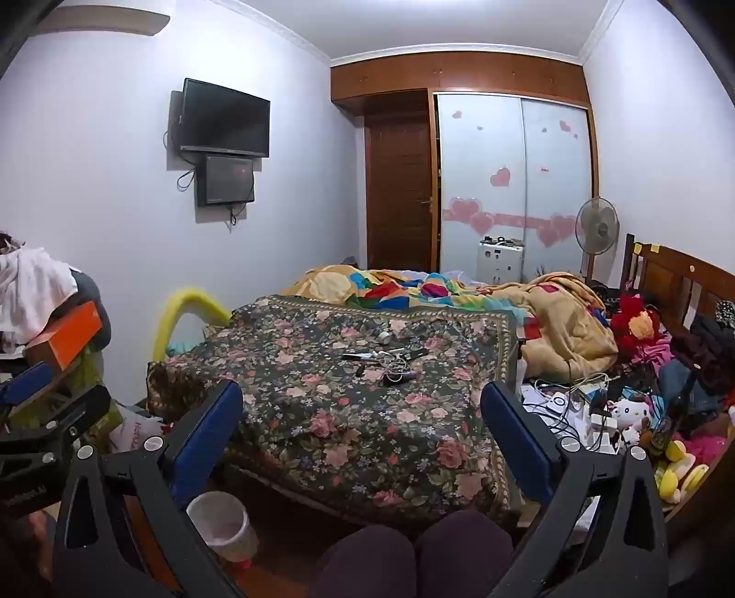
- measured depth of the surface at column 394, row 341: 87.6 centimetres.
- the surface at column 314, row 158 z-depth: 229.7 centimetres.
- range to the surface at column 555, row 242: 201.0 centimetres.
